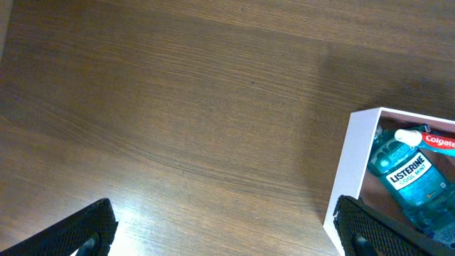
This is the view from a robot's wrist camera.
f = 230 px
the blue mouthwash bottle at pixel (419, 187) along-axis distance ahead of gripper:
17.8 centimetres
measured fingertip distance to the toothpaste tube at pixel (439, 144):
34.6 centimetres
the blue mouthwash bottle at pixel (419, 187) sideways distance from gripper:
right: 26.5 centimetres
